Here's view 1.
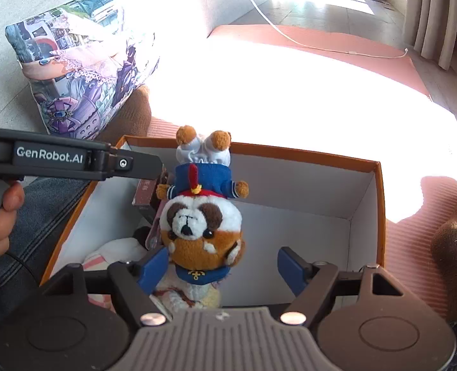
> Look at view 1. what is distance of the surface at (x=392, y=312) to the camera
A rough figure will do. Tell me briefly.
The camera is separated from the surface at (x=392, y=312) by 5cm.
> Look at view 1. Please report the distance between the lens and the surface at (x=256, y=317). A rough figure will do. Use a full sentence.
The surface at (x=256, y=317) has a depth from the camera of 6cm.
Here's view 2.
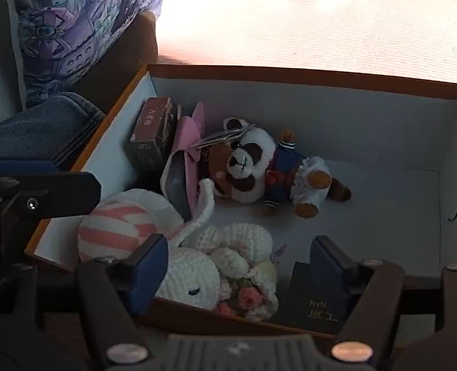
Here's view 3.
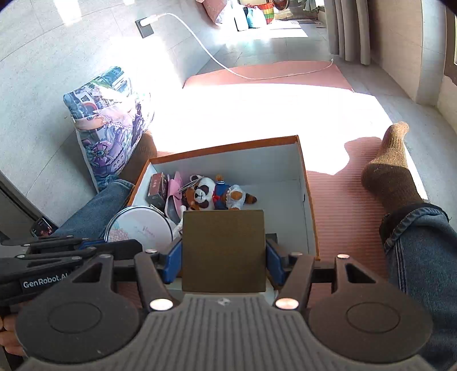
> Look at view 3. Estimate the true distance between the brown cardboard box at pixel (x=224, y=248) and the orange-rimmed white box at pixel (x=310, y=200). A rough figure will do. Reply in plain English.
Straight-line distance, the brown cardboard box at pixel (x=224, y=248) to the orange-rimmed white box at pixel (x=310, y=200): 19cm.
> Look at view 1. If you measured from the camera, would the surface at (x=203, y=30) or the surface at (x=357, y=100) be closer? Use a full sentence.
Measured from the camera, the closer of the surface at (x=203, y=30) and the surface at (x=357, y=100) is the surface at (x=357, y=100).
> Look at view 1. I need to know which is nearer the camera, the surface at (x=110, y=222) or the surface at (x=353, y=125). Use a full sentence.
In the comparison between the surface at (x=110, y=222) and the surface at (x=353, y=125), the closer to the camera is the surface at (x=110, y=222).
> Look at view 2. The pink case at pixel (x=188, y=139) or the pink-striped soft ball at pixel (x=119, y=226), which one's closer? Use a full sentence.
In the comparison between the pink-striped soft ball at pixel (x=119, y=226) and the pink case at pixel (x=188, y=139), the closer to the camera is the pink-striped soft ball.
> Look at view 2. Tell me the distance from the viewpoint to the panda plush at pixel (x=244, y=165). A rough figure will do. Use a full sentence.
From the lens, the panda plush at pixel (x=244, y=165) is about 34cm away.
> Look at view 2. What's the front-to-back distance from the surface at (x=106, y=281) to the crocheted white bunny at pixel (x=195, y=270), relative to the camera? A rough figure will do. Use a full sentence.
From the viewpoint, the crocheted white bunny at pixel (x=195, y=270) is farther than the surface at (x=106, y=281) by approximately 16cm.
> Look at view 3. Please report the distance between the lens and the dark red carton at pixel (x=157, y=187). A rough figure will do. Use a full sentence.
The camera sees the dark red carton at pixel (x=157, y=187) at a depth of 40cm.
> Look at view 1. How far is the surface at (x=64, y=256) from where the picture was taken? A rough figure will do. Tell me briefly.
The surface at (x=64, y=256) is at a depth of 20cm.
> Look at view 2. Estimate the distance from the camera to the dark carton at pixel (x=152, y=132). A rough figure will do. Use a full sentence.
The camera is separated from the dark carton at pixel (x=152, y=132) by 33cm.
